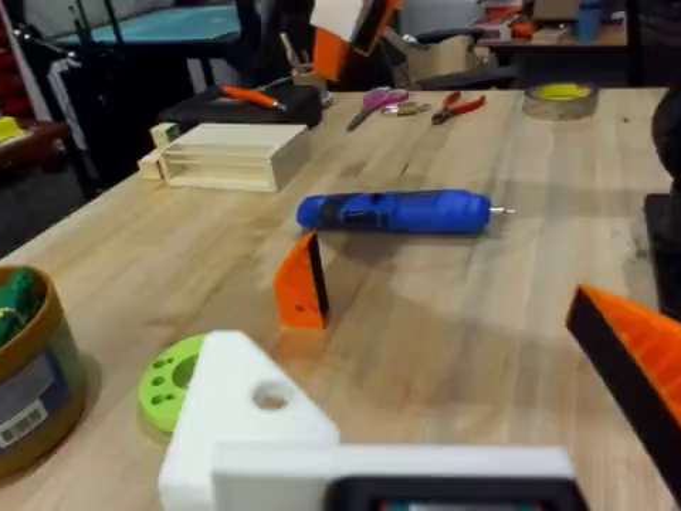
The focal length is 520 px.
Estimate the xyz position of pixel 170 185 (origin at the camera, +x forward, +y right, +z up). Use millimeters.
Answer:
(747, -246, 102)

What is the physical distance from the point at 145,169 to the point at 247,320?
1.351ft

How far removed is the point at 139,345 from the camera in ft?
1.484

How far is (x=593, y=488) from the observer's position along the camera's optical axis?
0.295m

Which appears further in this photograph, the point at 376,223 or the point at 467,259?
the point at 376,223

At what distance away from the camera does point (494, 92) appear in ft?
2.980

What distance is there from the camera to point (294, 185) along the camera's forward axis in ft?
2.274

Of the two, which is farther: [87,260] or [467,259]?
[87,260]

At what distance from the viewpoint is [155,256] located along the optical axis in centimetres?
57.9

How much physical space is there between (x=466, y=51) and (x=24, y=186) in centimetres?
294.0

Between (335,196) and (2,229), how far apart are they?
284.5cm

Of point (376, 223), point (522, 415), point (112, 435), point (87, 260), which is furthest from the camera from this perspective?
point (87, 260)

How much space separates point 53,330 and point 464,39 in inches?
56.55

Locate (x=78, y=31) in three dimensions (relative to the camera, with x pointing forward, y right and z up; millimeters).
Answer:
(2004, -1016, 866)

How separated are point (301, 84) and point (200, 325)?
1.802 feet

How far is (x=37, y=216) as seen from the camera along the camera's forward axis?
111.90 inches

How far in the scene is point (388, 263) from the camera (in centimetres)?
51.0

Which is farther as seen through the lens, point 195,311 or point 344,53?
point 195,311

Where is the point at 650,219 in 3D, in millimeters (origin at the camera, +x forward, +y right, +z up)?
(509, 304, 35)

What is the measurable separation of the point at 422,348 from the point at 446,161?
1.190 feet

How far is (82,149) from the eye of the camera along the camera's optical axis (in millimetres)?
2599

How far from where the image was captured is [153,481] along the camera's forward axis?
333 mm

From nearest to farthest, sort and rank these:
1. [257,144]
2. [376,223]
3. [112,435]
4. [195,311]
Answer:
[112,435] < [195,311] < [376,223] < [257,144]
